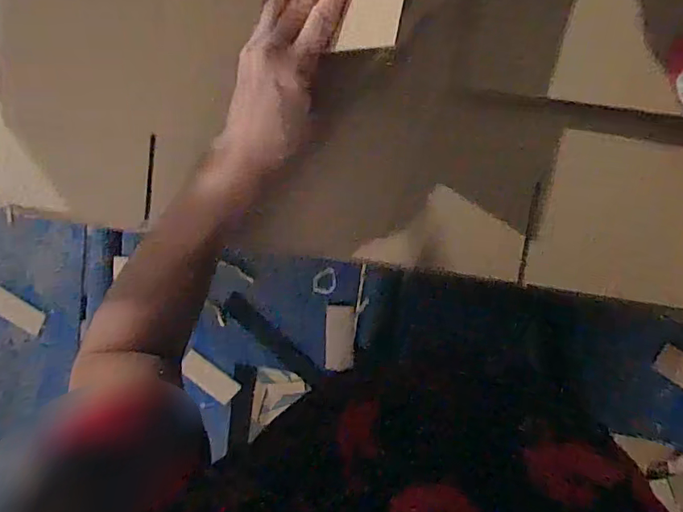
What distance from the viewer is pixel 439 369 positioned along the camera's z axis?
0.580 m

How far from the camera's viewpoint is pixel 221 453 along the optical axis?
2.132 feet

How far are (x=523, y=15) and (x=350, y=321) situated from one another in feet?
1.259

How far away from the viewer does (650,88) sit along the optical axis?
1.084 ft

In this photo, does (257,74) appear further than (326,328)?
No

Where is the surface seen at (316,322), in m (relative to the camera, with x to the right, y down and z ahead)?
(-0.031, 0.085, 0.609)

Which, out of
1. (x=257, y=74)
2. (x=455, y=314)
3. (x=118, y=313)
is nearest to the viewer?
(x=257, y=74)

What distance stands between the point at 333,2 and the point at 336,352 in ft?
1.339

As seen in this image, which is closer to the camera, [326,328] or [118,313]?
[118,313]

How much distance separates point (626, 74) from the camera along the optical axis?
33.5 cm

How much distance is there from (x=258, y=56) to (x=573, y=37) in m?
0.228

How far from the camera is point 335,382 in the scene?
605 millimetres

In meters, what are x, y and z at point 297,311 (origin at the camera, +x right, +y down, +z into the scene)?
(-0.055, 0.071, 0.614)

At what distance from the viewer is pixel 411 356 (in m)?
0.583

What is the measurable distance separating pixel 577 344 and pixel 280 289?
1.205ft

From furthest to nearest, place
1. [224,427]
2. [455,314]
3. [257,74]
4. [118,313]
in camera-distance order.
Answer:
[224,427], [455,314], [118,313], [257,74]

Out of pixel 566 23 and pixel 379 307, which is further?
pixel 379 307

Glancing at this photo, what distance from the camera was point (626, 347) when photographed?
0.533 metres

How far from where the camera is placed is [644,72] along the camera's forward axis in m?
0.329

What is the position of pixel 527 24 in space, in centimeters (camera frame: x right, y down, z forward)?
(14.0, -17.4, 35.2)

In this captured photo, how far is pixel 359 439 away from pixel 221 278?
0.865 ft

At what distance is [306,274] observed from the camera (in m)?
0.605

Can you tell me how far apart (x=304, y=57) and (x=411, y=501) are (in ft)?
1.642
